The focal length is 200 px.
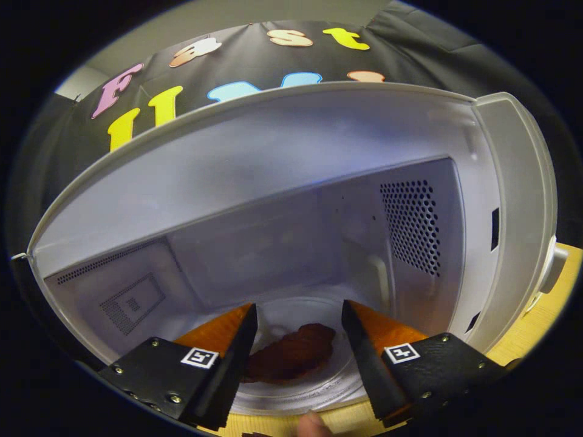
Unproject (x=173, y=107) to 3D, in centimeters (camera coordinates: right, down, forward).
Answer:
(-33.4, -36.4, 40.1)

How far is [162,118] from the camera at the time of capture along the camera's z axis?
40.0 cm

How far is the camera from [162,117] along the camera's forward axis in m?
0.40

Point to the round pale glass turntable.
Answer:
(323,388)

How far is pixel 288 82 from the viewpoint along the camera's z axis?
0.44 m

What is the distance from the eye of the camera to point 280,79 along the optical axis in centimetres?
43.4

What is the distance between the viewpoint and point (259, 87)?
0.43m

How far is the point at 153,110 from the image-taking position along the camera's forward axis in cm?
39.5

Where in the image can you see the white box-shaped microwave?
(293, 200)

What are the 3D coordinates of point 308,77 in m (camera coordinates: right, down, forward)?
(0.045, -0.477, 0.442)

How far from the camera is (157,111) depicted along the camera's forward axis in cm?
39.7

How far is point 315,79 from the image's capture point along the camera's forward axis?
445mm

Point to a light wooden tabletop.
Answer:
(544, 324)
